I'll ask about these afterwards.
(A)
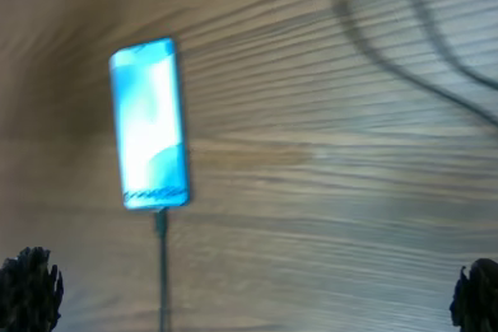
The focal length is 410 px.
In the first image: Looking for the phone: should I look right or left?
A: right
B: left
B
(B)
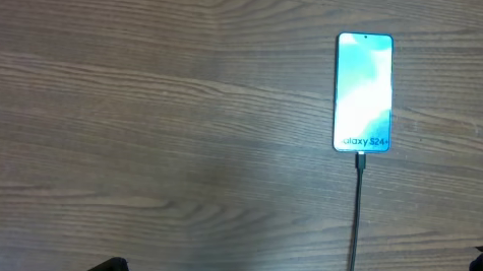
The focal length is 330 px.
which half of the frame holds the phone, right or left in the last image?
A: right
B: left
A
